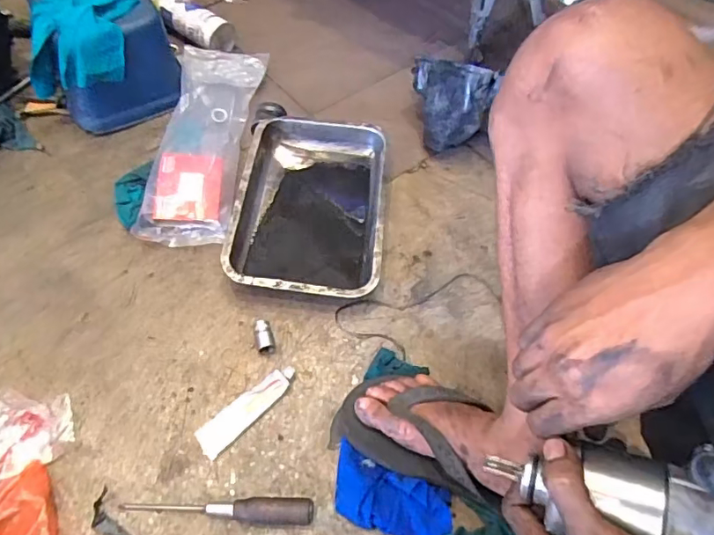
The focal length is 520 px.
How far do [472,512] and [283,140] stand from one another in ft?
2.044

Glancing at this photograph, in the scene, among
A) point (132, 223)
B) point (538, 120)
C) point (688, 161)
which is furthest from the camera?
point (132, 223)

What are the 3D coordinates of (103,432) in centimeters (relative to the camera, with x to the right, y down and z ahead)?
(-30.9, 20.1, 61.5)

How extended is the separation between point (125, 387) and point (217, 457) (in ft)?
0.510

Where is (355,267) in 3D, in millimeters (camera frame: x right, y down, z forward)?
(-3, 1, 784)

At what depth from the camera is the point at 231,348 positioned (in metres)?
0.683

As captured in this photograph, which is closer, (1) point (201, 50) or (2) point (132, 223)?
(2) point (132, 223)

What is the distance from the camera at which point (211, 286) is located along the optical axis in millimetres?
742

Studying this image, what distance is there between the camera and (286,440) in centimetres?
62.4

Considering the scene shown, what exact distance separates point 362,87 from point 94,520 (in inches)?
32.66

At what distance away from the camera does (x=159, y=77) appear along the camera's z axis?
0.919 m

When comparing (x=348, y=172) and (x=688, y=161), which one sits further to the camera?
(x=348, y=172)

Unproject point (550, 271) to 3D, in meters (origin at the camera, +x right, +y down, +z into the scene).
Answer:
(0.141, 0.003, 0.386)

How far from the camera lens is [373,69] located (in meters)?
1.014

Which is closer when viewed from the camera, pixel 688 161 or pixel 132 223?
pixel 688 161

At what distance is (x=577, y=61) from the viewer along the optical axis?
0.998 feet

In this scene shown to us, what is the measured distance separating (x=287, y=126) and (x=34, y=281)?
45.9 centimetres

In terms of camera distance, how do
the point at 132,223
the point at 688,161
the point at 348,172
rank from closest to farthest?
1. the point at 688,161
2. the point at 132,223
3. the point at 348,172

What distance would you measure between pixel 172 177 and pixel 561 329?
2.139ft

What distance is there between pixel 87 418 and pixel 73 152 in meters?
0.519

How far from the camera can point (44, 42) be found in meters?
0.835

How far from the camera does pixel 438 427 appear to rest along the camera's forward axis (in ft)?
1.879

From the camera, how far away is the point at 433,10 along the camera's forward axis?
4.029ft
